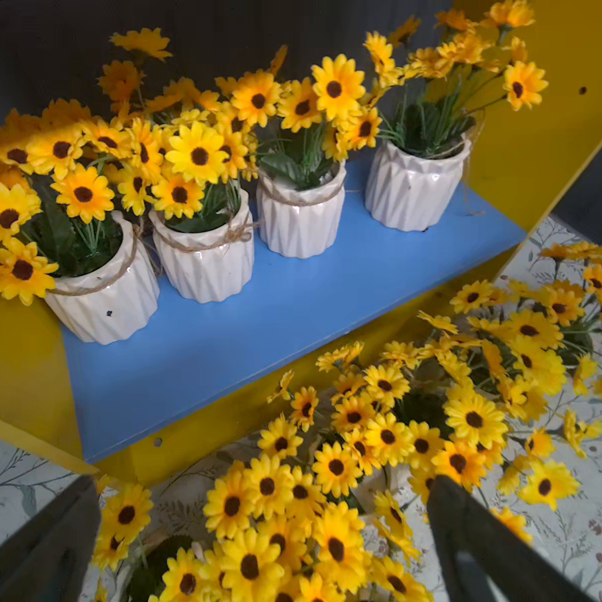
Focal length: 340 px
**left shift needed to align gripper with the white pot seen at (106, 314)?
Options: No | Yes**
Yes

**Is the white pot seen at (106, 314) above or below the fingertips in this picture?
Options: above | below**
above

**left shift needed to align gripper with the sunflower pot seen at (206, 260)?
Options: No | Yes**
Yes

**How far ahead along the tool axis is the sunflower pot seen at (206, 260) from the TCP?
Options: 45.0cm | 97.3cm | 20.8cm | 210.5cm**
20.8cm

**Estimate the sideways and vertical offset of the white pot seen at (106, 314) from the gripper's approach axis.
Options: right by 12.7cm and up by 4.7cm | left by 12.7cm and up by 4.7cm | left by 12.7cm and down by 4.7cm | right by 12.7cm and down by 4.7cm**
left by 12.7cm and down by 4.7cm

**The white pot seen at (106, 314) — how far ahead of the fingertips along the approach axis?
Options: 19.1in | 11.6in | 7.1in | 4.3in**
7.1in

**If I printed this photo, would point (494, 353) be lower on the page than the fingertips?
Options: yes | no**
no

